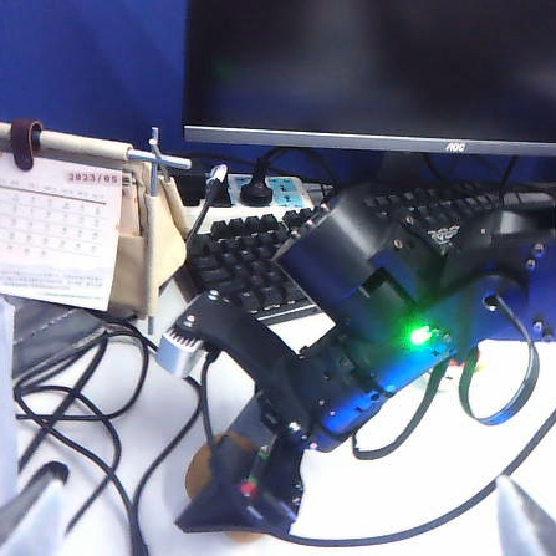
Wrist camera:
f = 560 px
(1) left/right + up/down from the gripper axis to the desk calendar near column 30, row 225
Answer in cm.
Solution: Move 23.2 cm left and 11.5 cm down.
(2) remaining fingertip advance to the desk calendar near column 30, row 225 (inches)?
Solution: 13.3 in from the fingertips.
